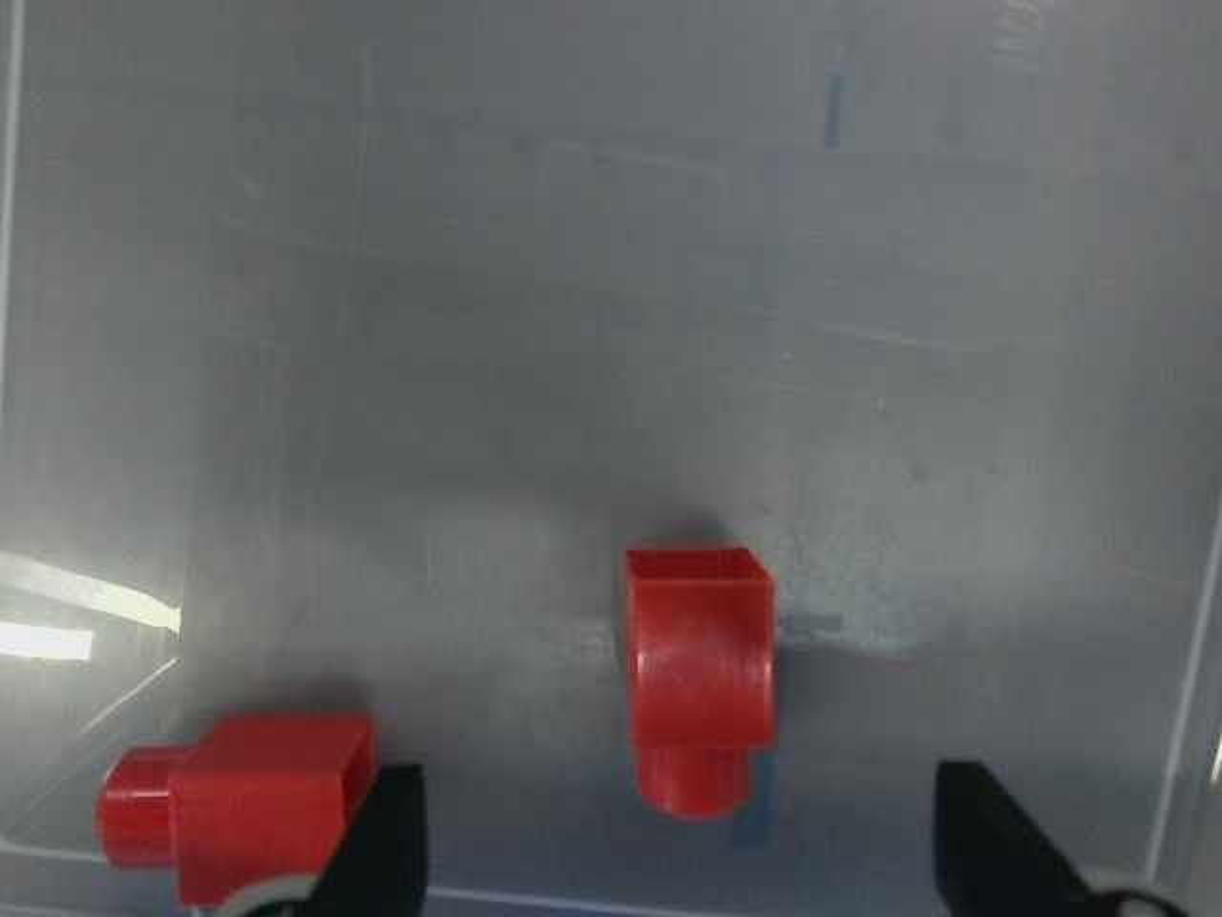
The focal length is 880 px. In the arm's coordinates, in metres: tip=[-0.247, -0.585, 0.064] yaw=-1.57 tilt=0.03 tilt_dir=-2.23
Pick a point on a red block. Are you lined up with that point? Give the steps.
Red block: pixel (699, 696)
Spot straight below the gripper: (671, 716)
Offset right in the image ≈ 0.006 m
Offset up in the image ≈ 0.005 m
Image right, in the arm's axes = (cos(yaw), sin(yaw)) = (cos(-1.57), sin(-1.57)) = (0.001, -1.000)
Image up, in the arm's axes = (-sin(yaw), cos(yaw)) = (1.000, 0.001)
Move = offset right × image right + offset up × image up = 0.006 × (0.001, -1.000) + 0.005 × (1.000, 0.001) = (0.005, -0.006) m
Target = tip + move = (-0.247, -0.585) + (0.005, -0.006) = (-0.242, -0.591) m
Distance to move = √(0.005² + (-0.006)²) = 0.008 m
Lined up (within 0.02 m)? 0.008 < 0.02, so yes
